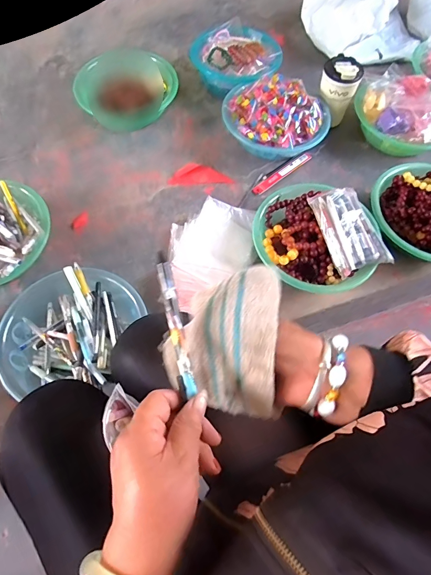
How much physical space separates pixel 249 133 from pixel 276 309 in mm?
589

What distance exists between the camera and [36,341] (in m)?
0.618

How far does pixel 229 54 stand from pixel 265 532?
0.991 meters

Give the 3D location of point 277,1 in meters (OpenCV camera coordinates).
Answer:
(0.199, -0.923, 1.177)

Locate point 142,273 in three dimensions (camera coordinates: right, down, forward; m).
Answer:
(-0.141, -0.028, 0.709)

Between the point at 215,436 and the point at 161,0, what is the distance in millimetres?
1421

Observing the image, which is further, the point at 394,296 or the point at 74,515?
the point at 394,296

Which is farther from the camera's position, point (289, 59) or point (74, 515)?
point (289, 59)

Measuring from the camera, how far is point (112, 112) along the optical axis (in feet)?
2.818

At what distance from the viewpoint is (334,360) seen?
11.66 inches

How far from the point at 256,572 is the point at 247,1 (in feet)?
4.946

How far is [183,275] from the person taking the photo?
0.659 metres

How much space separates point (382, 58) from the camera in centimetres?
102.9

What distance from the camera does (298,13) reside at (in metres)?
1.102

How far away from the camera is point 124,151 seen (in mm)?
859

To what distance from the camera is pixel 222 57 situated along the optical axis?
0.893 metres

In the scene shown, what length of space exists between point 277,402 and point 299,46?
3.705 ft

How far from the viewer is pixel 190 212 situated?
0.773 meters

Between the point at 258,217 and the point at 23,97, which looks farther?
the point at 23,97

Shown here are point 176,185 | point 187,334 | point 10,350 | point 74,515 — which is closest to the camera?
point 187,334

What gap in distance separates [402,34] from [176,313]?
4.154ft

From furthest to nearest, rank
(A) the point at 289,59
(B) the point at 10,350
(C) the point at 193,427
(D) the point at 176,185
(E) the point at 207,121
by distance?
(A) the point at 289,59, (E) the point at 207,121, (D) the point at 176,185, (B) the point at 10,350, (C) the point at 193,427

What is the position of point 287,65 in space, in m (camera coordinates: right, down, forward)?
(0.206, -0.635, 1.041)
